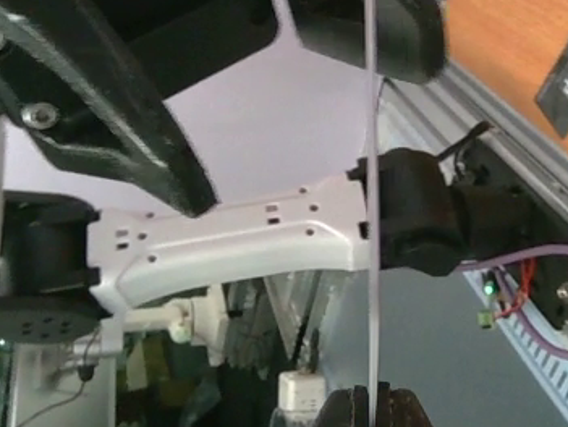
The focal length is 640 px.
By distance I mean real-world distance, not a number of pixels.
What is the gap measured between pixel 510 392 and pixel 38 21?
0.52 metres

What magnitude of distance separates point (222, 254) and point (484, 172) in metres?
0.25

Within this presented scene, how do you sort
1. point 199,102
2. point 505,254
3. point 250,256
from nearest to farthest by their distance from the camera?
1. point 250,256
2. point 505,254
3. point 199,102

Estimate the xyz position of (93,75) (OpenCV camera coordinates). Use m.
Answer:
(-0.030, -0.022, 0.103)

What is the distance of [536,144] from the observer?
0.51 metres

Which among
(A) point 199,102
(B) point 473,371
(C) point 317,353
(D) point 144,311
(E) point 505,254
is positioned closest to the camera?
(E) point 505,254

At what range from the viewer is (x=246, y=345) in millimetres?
1471

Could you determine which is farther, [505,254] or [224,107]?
[224,107]

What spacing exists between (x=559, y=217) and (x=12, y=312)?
1.288ft

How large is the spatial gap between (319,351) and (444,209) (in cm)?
54.8

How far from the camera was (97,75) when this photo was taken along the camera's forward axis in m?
0.10

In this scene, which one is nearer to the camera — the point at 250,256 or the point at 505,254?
the point at 250,256

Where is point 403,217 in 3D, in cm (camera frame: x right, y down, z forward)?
(8.5, 0.3, 44.3)

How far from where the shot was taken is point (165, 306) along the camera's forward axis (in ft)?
4.83

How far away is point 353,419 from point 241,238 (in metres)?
0.37

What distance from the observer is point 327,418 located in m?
0.08

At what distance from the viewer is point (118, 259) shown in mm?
451

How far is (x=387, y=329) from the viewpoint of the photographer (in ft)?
2.49

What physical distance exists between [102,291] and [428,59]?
1.230 feet

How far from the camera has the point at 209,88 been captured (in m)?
0.72

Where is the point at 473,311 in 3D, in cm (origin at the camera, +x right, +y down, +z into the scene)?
(17.8, 9.2, 58.5)

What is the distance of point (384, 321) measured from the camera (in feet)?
2.52

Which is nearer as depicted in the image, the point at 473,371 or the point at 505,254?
the point at 505,254
